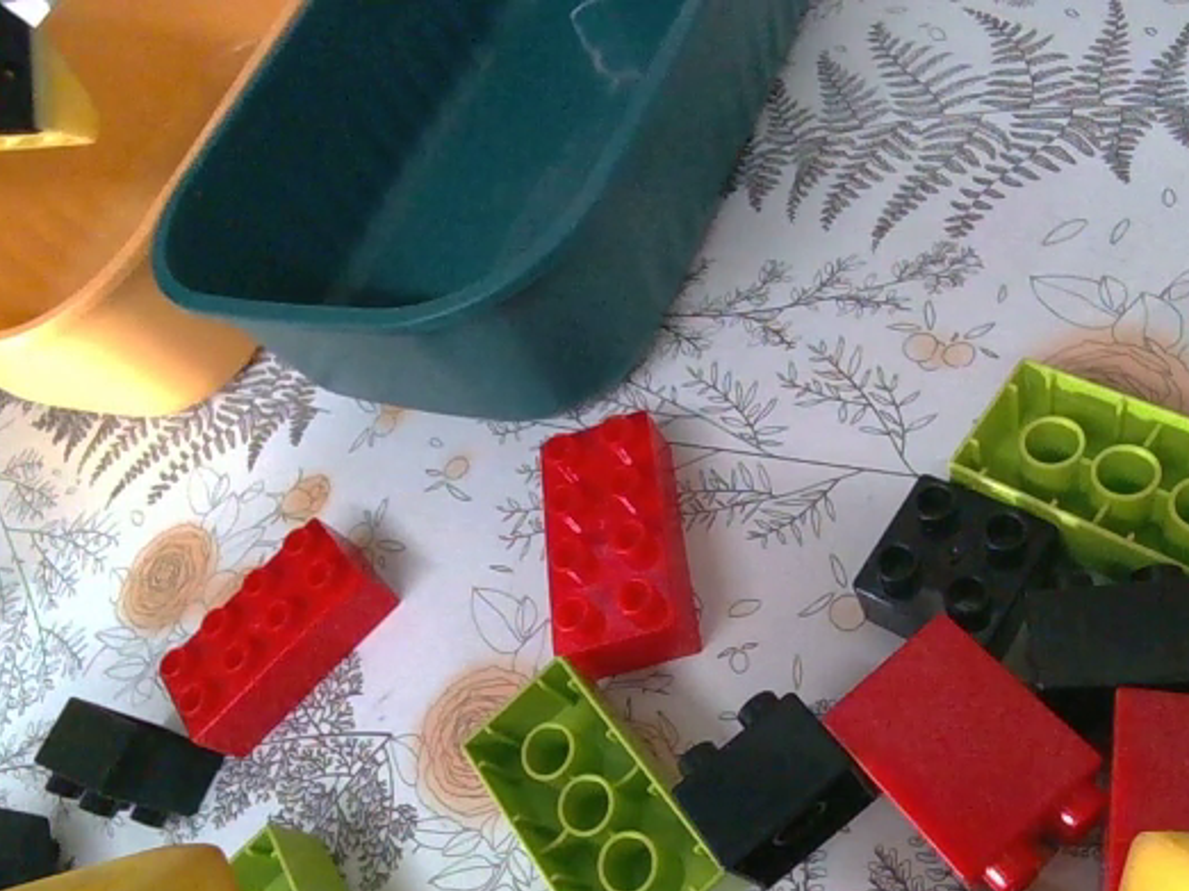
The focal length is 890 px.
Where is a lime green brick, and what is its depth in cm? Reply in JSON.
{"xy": [1142, 484], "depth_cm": 18.7}
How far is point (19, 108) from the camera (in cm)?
29.8
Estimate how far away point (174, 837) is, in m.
0.250
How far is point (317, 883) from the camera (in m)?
0.212
